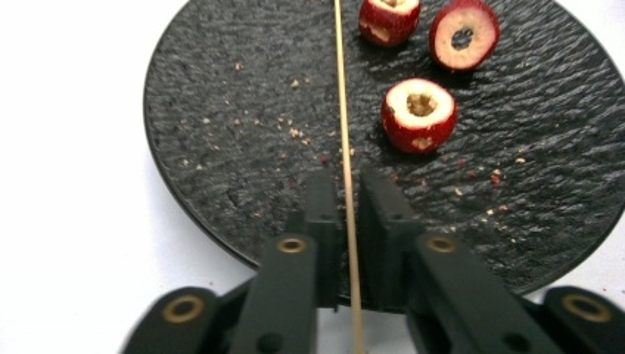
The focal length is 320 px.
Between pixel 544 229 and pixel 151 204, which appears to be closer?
pixel 544 229

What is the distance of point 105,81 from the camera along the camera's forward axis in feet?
0.545

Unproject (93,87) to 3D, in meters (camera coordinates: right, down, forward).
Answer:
(-0.113, -0.046, 0.164)

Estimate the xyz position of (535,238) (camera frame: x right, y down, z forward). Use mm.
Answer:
(77, 21, 109)

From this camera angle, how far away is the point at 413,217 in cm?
7.5

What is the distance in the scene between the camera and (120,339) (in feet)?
0.357

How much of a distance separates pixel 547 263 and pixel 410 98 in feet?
0.248

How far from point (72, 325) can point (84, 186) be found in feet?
0.184

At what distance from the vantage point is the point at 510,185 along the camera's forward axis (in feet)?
0.408

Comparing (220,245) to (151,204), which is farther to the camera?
(151,204)

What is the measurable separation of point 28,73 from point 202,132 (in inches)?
4.74

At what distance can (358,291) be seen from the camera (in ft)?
0.281

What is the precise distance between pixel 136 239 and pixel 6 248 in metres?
0.049

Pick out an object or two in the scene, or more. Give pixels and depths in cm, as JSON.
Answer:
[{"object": "black plate", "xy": [221, 148], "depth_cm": 12.6}, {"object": "skewer", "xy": [342, 98], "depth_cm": 14.6}]

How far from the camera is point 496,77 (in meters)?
0.155

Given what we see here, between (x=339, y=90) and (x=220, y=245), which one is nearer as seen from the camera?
(x=220, y=245)

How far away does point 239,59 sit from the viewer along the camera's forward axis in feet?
0.503

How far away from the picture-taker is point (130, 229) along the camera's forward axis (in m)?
0.128
